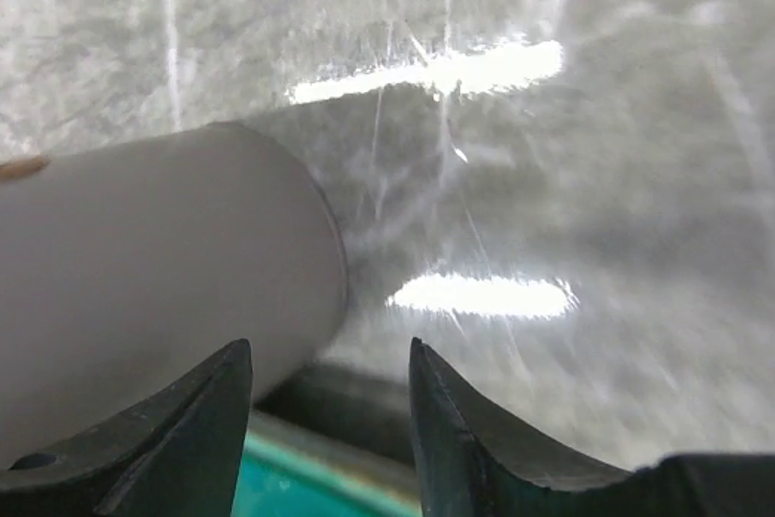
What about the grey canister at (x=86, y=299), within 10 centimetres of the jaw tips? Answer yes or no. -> Yes.
